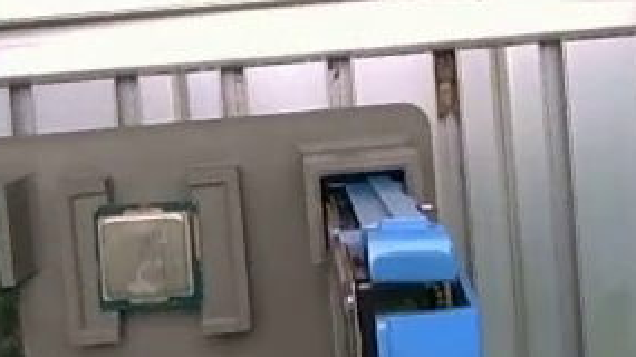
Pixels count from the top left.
would the processor chip be more than 3 inches across
Write 1 for yes and 0 for no.
Answer:
0
